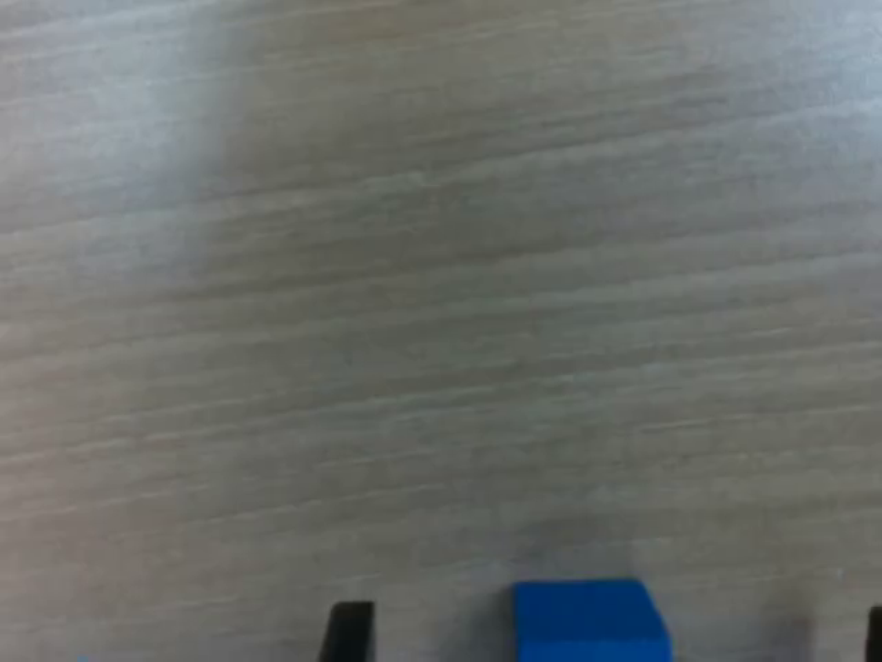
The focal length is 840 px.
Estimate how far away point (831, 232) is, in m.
0.157
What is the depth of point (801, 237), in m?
0.157
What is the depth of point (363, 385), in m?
0.162
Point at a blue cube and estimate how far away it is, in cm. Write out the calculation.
Position in the image: (568, 621)
Edge pixels: (516, 620), (662, 620)
Size in pixels = 662 - 516 = 146 px
Real size: about 2.5 cm
Depth = focal length * real size / size in pixels = 840 * 2.5 / 146 = 14.4 cm
